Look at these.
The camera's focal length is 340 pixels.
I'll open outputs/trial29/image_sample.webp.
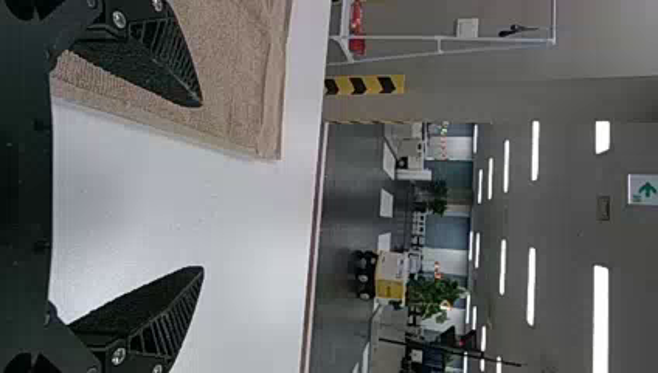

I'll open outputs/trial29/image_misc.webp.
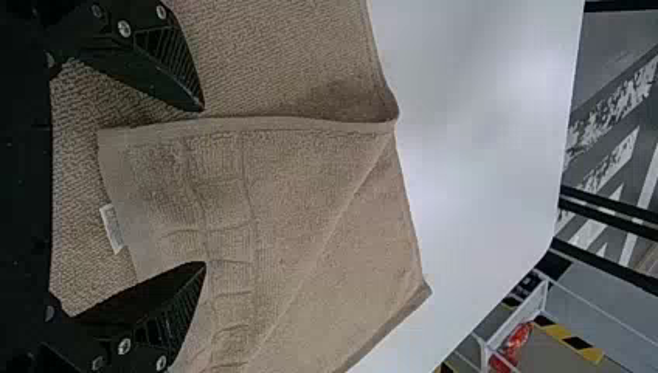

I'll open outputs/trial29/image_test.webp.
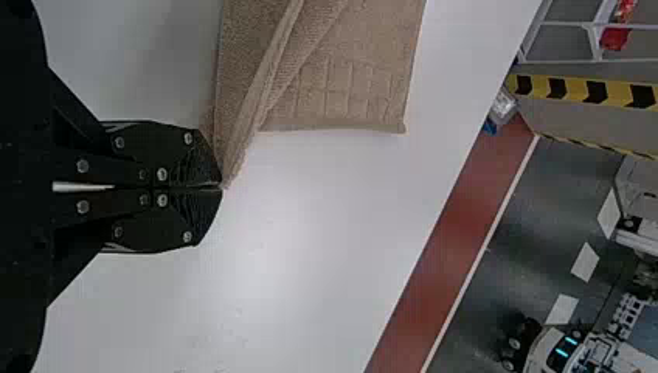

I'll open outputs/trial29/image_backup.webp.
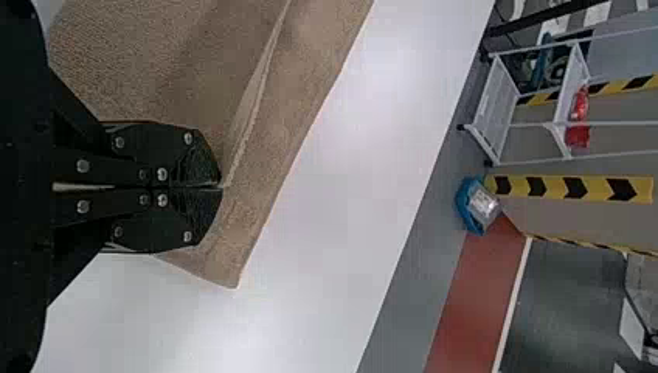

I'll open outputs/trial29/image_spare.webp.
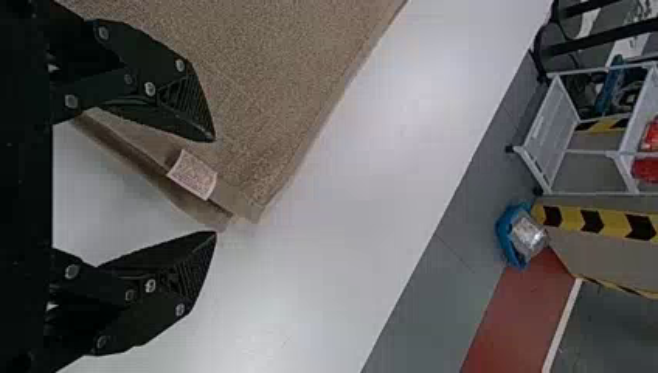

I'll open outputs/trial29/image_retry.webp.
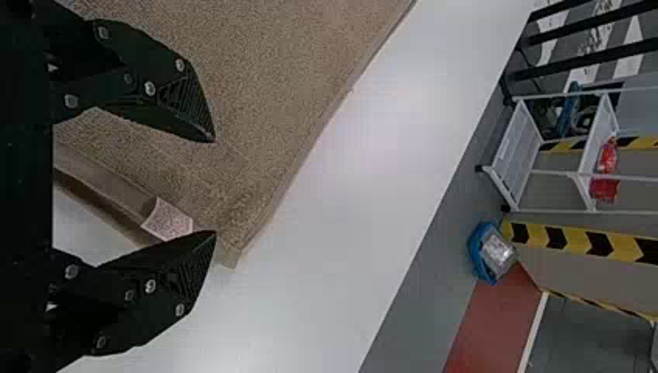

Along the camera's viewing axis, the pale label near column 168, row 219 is 0.21 m out.
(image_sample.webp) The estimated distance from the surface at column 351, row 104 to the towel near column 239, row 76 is 2.23 m.
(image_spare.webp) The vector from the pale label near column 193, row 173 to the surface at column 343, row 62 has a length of 0.15 m.
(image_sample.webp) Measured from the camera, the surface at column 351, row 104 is 2.52 m away.
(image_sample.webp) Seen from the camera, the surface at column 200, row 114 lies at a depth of 0.31 m.
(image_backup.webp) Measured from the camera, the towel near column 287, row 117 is 0.30 m away.
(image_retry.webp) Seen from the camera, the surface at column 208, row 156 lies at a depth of 0.23 m.
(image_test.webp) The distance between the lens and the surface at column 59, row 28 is 0.20 m.
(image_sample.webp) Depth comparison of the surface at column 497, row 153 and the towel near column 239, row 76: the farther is the surface at column 497, row 153.
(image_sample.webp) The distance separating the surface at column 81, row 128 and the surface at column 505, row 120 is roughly 2.88 m.
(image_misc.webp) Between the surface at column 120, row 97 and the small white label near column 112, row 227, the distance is 0.07 m.
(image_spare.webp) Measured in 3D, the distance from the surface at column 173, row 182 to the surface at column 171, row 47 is 0.08 m.
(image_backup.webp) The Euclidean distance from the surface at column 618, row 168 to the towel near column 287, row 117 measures 1.98 m.
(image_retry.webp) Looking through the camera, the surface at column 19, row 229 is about 0.09 m away.
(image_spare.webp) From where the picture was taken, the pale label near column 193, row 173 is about 0.20 m away.
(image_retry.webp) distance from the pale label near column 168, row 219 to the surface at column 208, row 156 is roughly 0.05 m
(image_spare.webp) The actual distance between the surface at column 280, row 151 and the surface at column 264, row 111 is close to 0.03 m.
